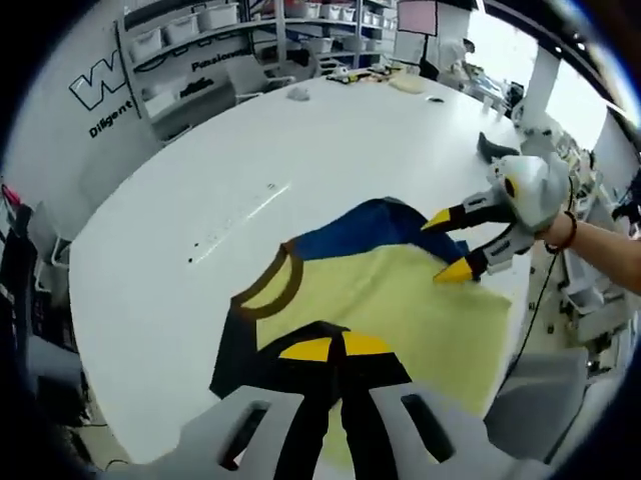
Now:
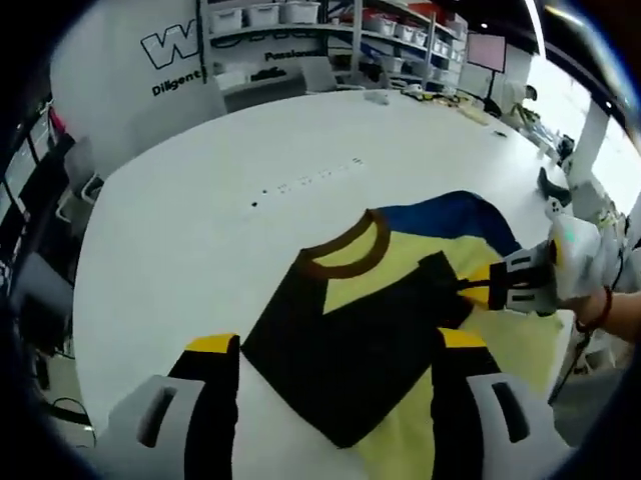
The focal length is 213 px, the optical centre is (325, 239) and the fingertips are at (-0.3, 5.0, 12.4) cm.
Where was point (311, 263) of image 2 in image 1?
[241, 308]
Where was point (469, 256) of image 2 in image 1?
[385, 265]
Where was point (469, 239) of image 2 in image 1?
[383, 249]
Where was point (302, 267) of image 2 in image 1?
[235, 313]
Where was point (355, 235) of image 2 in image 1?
[272, 273]
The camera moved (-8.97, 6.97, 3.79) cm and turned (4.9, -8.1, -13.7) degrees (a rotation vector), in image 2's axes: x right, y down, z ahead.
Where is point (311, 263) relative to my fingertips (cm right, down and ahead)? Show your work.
In image 1: (241, 308)
Lens distortion: too large to triangulate
Estimated depth: about 25.8 cm
Right of the camera = (x - centre x) * depth / focal length = (311 - 325) * 25.8 / 213 = -1.7 cm
Down from the camera = (y - centre y) * depth / focal length = (263 - 239) * 25.8 / 213 = 2.9 cm
From the fingertips = (right, down, depth) - fingertips = (-1.7, 2.9, 25.8) - (-0.3, 5.0, 12.4) = (-1.4, -2.1, 13.4) cm
Between the fingers? no
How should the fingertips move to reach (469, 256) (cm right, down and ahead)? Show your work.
In image 1: (385, 265)
Lens distortion: too large to triangulate
Estimated depth: about 25.7 cm
Right of the camera: about 20.8 cm
Down from the camera: about 2.4 cm
From the fingertips = (right, down, depth) - fingertips = (20.8, 2.4, 25.7) - (-0.3, 5.0, 12.4) = (21.1, -2.6, 13.3) cm
Between the fingers? no
